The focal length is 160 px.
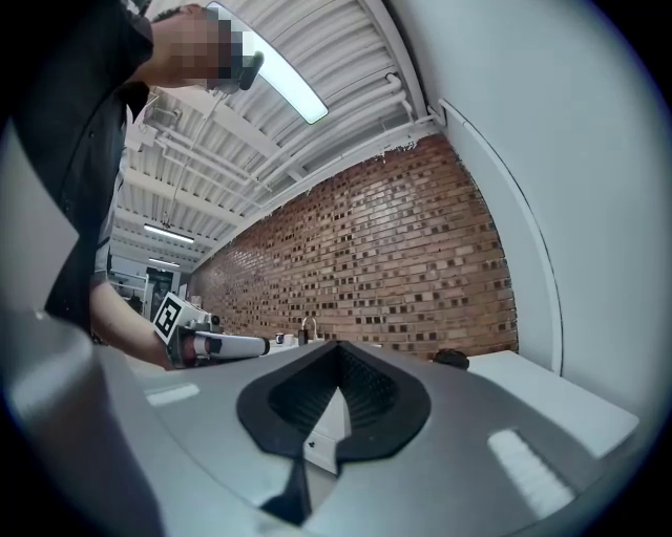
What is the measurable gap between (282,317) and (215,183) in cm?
184.4

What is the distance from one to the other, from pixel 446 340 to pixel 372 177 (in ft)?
4.54

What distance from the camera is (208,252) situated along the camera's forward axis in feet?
12.25

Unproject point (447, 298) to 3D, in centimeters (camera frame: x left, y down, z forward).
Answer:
(-63.8, 21.3, 83.5)

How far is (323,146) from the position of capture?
66.48 inches

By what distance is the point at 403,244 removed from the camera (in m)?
1.06

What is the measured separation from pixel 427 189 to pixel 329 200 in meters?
0.92

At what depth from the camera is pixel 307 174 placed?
202.5cm

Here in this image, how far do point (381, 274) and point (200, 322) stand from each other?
3.388 feet

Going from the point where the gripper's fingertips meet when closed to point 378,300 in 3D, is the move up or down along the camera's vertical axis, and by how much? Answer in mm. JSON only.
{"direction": "down", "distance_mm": 206}

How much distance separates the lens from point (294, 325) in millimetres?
1411

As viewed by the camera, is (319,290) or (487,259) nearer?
(487,259)

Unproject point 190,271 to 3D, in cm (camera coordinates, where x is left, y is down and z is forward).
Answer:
(513.3, 29.5, 431.1)

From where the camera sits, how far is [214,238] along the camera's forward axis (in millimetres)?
3537

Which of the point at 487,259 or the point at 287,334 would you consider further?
the point at 287,334

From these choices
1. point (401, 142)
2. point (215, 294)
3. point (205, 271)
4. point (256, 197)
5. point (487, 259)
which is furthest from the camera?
point (205, 271)

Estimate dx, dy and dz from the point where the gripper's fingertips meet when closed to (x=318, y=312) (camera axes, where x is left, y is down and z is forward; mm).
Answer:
(173, 362, 1195)

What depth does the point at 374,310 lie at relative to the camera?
106.0 centimetres

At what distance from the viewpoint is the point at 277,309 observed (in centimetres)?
158.1

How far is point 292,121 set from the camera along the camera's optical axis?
4.380ft

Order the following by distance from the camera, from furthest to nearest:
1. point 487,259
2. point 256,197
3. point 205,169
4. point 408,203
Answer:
point 256,197 → point 205,169 → point 408,203 → point 487,259

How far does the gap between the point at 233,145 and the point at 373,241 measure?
79.22 inches

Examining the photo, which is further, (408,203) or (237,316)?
(237,316)

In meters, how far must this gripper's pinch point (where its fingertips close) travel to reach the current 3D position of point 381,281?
1.02

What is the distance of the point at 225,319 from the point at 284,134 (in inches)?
111.51

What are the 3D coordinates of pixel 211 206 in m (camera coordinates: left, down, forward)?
(2.323, -1.023, 2.349)

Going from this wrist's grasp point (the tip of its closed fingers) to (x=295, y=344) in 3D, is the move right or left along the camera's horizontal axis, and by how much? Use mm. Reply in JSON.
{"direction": "left", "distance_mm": 366}
